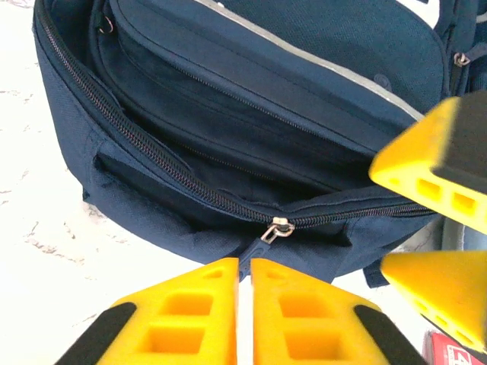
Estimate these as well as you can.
the zip at (x=119, y=122) left or right of hand - Left
forward end effector travel left to the zip at (x=119, y=122) - 6 centimetres
Wrist camera up/down from the tool axis toward the zip at (x=119, y=122) - Up
